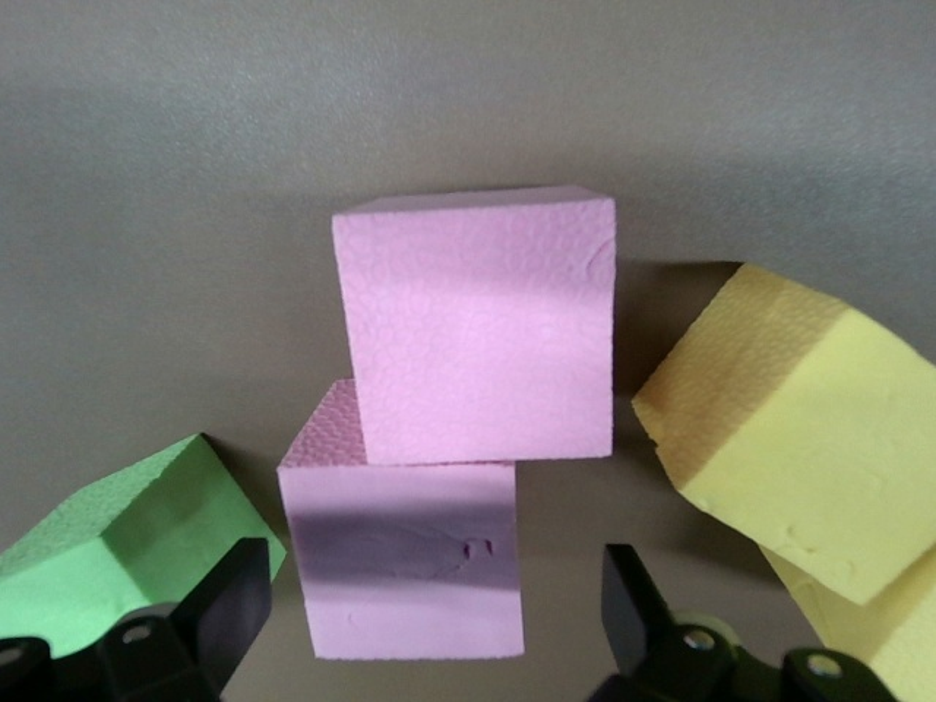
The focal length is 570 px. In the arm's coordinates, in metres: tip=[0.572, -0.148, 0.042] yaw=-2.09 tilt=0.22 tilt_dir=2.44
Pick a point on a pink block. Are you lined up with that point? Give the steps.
Pink block: at (402, 562)
Where the gripper would land: (437, 571)
Gap right in the image ≈ -0.007 m
Gap up in the image ≈ 0.011 m
Image right, in the arm's axes = (cos(yaw), sin(yaw)) = (cos(-2.09), sin(-2.09)) = (-0.496, -0.868)
Image up, in the arm's axes = (-sin(yaw), cos(yaw)) = (0.868, -0.496)
Move = gap right × image right + gap up × image up = -0.007 × (-0.496, -0.868) + 0.011 × (0.868, -0.496) = (0.013, 0.001) m
New position = tip + move = (0.572, -0.148) + (0.013, 0.001) = (0.585, -0.147) m
Length of the move = √(0.013² + 0.001²) = 0.013 m
Lined up (within 0.02 m)? 0.013 < 0.02, so yes
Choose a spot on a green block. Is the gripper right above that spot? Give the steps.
Green block: at (119, 534)
Where the gripper would land: (437, 571)
Gap right in the image ≈ -0.091 m
Gap up in the image ≈ 0.012 m
Image right, in the arm's axes = (cos(yaw), sin(yaw)) = (cos(-2.09), sin(-2.09)) = (-0.496, -0.868)
Image up, in the arm's axes = (-sin(yaw), cos(yaw)) = (0.868, -0.496)
Move = gap right × image right + gap up × image up = -0.091 × (-0.496, -0.868) + 0.012 × (0.868, -0.496) = (0.056, 0.073) m
New position = tip + move = (0.572, -0.148) + (0.056, 0.073) = (0.628, -0.075) m
Length of the move = √(0.056² + 0.073²) = 0.092 m
Lined up (within 0.02 m)? 0.092 ≥ 0.02, so no
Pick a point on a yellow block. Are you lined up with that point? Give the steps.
Yellow block: at (797, 417)
Where the gripper would land: (437, 571)
Gap right in the image ≈ 0.089 m
Gap up in the image ≈ 0.054 m
Image right, in the arm's axes = (cos(yaw), sin(yaw)) = (cos(-2.09), sin(-2.09)) = (-0.496, -0.868)
Image up, in the arm's axes = (-sin(yaw), cos(yaw)) = (0.868, -0.496)
Move = gap right × image right + gap up × image up = 0.089 × (-0.496, -0.868) + 0.054 × (0.868, -0.496) = (0.003, -0.104) m
New position = tip + move = (0.572, -0.148) + (0.003, -0.104) = (0.575, -0.252) m
Length of the move = √(0.003² + (-0.104)²) = 0.104 m
Lined up (within 0.02 m)? 0.104 ≥ 0.02, so no
